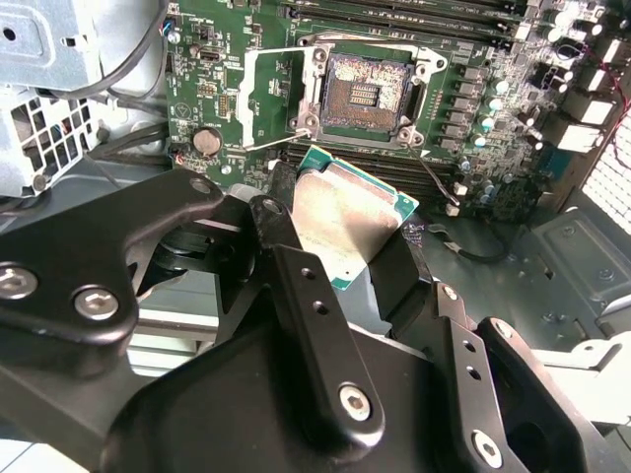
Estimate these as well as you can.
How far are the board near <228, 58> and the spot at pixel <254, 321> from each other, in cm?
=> About 23.1cm.
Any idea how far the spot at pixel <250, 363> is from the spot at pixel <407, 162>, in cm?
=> They're about 26.7cm apart.
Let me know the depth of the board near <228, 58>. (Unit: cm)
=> 26.8cm or so.
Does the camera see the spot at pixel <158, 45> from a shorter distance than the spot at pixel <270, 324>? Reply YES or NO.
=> NO
